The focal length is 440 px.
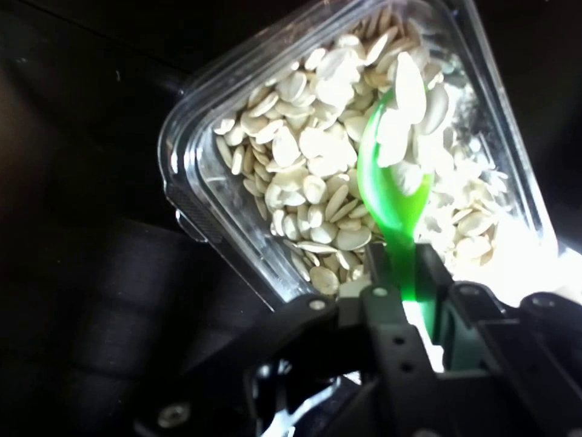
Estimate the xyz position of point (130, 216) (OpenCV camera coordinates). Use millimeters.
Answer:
(-88, -1, 253)

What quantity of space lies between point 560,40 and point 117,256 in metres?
0.293

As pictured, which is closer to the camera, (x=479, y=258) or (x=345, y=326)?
(x=345, y=326)

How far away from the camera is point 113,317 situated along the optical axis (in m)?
0.277

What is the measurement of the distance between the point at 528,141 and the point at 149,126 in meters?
0.237

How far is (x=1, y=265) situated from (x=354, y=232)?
190mm

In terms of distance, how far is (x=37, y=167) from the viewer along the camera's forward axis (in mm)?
232

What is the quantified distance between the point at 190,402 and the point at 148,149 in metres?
0.177

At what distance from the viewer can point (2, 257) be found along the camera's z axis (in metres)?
0.248

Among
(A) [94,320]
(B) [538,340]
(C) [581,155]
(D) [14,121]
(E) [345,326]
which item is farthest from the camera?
(C) [581,155]

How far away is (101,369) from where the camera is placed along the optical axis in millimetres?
291

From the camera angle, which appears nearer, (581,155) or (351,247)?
(351,247)

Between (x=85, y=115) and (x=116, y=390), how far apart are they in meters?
0.180

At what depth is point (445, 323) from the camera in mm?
130

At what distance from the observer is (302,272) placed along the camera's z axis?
23.9cm

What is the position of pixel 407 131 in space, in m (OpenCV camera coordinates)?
(0.039, -0.030, 0.149)

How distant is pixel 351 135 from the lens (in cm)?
22.3

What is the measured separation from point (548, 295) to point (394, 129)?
7.0 centimetres

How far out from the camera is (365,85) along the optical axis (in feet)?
0.677

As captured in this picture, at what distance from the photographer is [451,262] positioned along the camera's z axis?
242 mm

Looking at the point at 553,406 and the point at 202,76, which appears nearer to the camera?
the point at 553,406

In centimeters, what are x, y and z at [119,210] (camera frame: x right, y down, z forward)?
(-9.3, -0.4, 25.0)

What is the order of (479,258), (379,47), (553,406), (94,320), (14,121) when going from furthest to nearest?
(94,320) → (479,258) → (14,121) → (379,47) → (553,406)
